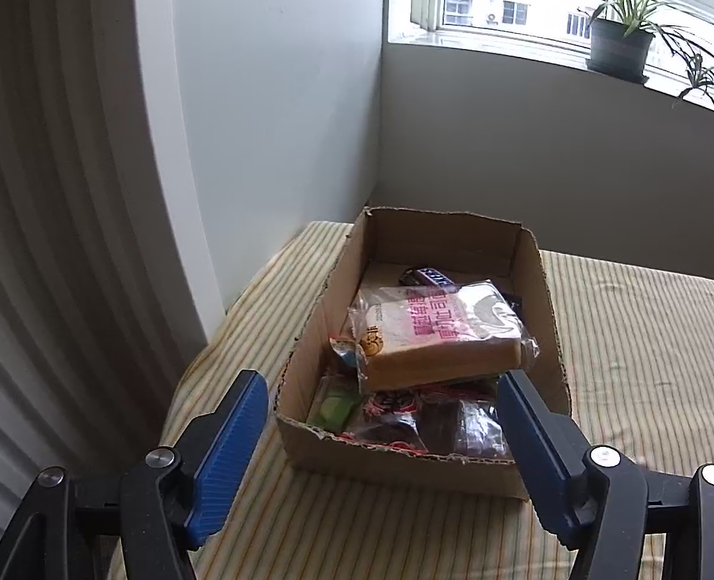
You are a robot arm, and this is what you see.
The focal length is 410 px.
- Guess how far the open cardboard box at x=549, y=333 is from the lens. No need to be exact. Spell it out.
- twenty-seven centimetres
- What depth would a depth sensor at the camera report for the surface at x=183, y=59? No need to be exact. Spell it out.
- twenty-two centimetres
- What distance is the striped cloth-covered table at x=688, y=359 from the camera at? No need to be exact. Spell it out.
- thirty centimetres
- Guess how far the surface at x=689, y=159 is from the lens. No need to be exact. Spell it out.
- sixty-four centimetres
